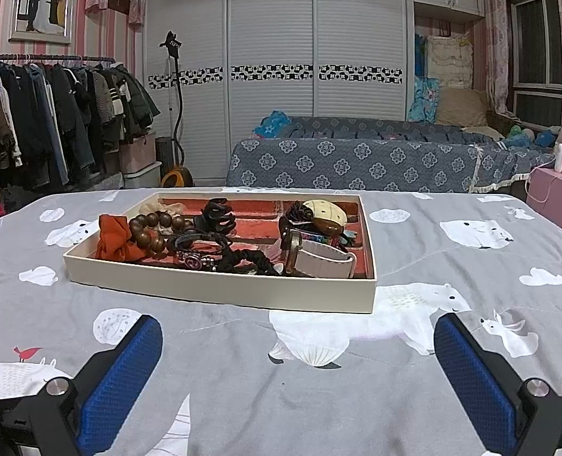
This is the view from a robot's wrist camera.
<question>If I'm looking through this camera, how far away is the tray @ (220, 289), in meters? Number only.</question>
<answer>0.28</answer>
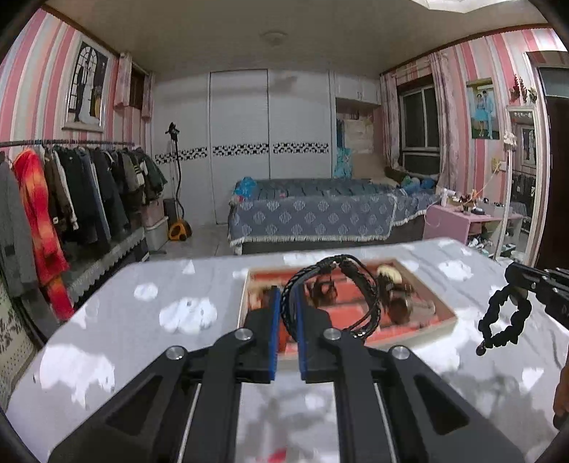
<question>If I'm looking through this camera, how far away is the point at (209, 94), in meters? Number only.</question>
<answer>2.86</answer>
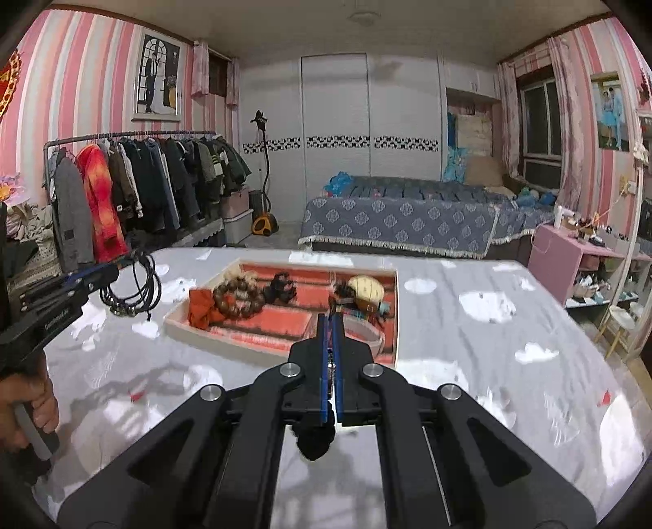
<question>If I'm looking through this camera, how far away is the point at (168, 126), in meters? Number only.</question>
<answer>1.95</answer>
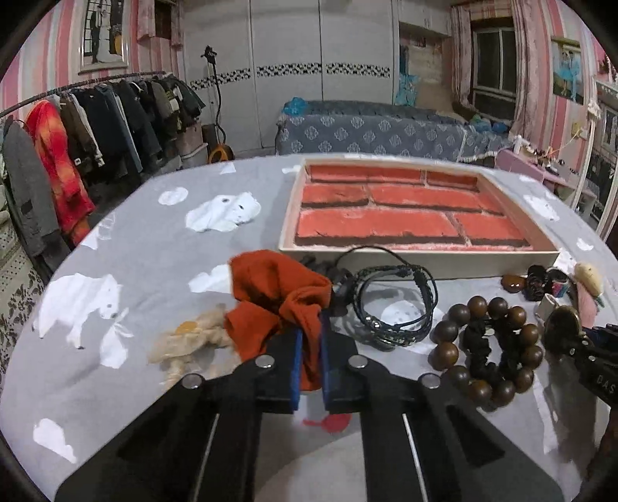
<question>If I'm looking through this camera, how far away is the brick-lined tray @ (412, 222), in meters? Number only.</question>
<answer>0.27</answer>
